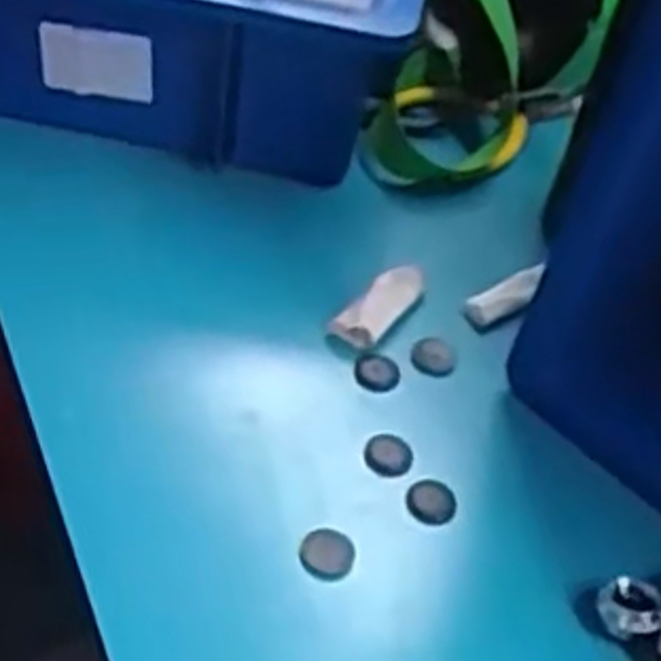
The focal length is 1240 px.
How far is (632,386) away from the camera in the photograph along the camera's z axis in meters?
0.571

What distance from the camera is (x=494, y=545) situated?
52.9 centimetres

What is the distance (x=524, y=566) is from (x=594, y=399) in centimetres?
9.3

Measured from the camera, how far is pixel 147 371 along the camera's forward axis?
572 millimetres

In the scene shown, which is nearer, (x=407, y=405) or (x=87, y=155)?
(x=407, y=405)

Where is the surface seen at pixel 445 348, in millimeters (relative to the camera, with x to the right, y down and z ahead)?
(53, 8, 596)

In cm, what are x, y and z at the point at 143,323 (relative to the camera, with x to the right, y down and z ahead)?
(-9.1, -0.4, 59.8)

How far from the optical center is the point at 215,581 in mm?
490

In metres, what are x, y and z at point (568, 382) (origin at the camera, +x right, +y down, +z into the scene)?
(0.105, 0.023, 0.571)

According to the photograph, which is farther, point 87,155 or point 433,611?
point 87,155

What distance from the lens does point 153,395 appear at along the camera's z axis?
21.97 inches

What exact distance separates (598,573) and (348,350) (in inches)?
5.84

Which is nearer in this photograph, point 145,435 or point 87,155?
point 145,435

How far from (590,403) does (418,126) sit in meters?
0.216

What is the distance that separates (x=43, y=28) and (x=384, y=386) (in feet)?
0.801

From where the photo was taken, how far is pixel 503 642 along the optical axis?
0.499 meters

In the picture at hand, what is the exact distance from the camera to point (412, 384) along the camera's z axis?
57.9 centimetres

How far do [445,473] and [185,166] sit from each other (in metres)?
0.222

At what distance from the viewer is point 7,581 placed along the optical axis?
1.447 metres

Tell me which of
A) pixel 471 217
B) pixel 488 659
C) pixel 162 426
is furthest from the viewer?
pixel 471 217

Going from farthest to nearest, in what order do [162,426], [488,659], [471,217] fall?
[471,217]
[162,426]
[488,659]

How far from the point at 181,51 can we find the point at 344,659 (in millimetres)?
303

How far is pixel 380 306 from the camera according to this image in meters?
0.596
